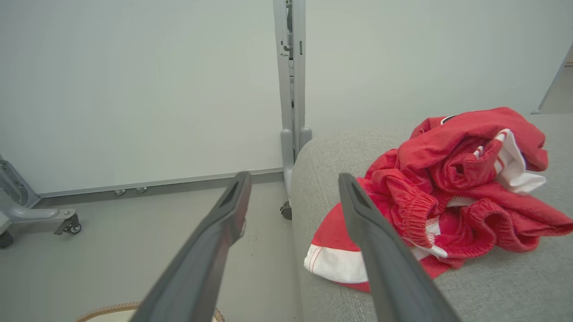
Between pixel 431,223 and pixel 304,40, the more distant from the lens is pixel 304,40.
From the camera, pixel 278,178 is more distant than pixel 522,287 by 75.1 cm.
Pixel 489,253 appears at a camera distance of 21.0 cm.
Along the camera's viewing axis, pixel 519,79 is 74.3 cm out.
